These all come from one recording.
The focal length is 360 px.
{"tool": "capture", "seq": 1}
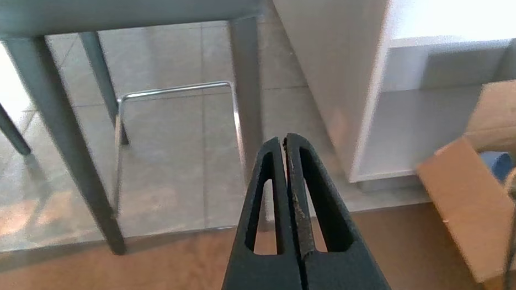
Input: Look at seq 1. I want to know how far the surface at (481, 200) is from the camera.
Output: Approximately 67.5 cm.
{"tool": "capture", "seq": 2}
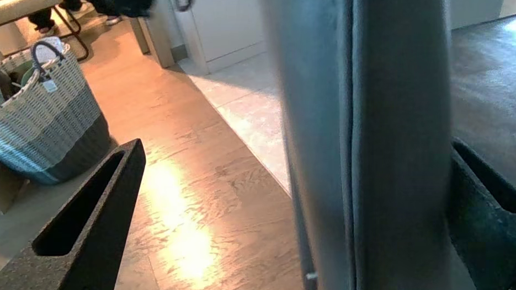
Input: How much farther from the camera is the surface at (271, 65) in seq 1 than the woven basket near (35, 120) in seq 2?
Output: 37.1 cm.
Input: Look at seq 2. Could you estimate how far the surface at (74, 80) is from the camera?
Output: Approximately 120.0 cm.
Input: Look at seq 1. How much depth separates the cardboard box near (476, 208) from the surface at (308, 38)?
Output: Approximately 45.1 cm.
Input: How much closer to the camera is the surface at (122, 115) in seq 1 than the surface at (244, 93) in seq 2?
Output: 48.2 cm.
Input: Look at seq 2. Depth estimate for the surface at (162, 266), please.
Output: Approximately 92.4 cm.
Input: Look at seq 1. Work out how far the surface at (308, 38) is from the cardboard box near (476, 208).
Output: Approximately 69.5 cm.
